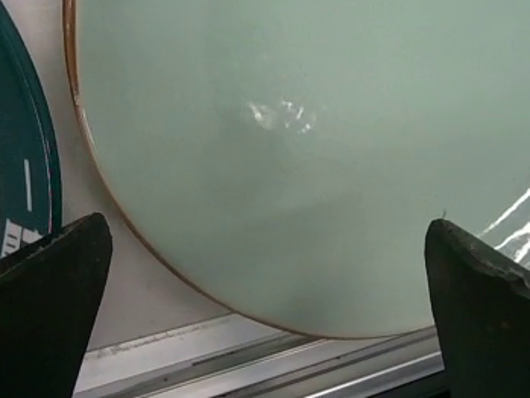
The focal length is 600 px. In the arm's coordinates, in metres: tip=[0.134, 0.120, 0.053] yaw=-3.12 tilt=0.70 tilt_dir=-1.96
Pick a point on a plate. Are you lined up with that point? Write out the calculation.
Plate: pixel (343, 38)
Spot straight below the gripper: (228, 186)
Offset right in the image ~ 0.040 m
Offset up in the image ~ 0.046 m
Image right, in the arm's axes = (cos(yaw), sin(yaw)) = (cos(-3.12), sin(-3.12)) = (-1.000, -0.022)
Image up, in the arm's axes = (-sin(yaw), cos(yaw)) = (0.022, -1.000)
Move = offset right * image right + offset up * image up = 0.040 * (-1.000, -0.022) + 0.046 * (0.022, -1.000) = (-0.039, -0.047) m
Target = tip + move = (0.134, 0.120) + (-0.039, -0.047) = (0.095, 0.073) m
Length of the move = sqrt((-0.039)**2 + (-0.047)**2) = 0.061 m
Lined up (within 0.02 m)? 0.061 >= 0.02, so no
